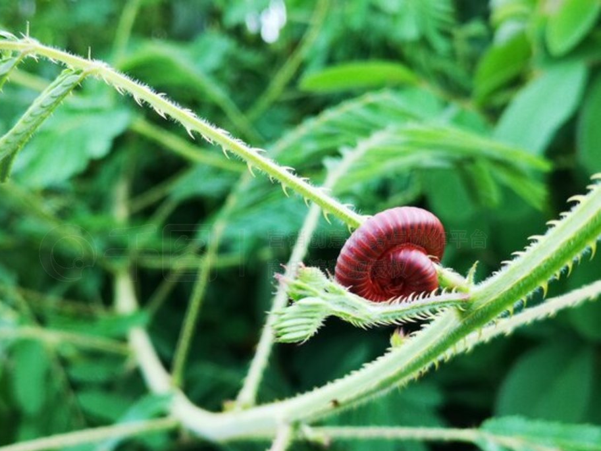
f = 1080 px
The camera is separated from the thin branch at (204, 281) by 21.8 centimeters.
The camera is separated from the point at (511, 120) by 21.4 centimeters.
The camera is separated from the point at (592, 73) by 21.3 centimeters.
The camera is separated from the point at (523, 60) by 22.8 centimeters.
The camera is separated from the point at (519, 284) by 12.6 centimeters.
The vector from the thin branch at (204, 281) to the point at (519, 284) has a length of 10.1 centimeters.
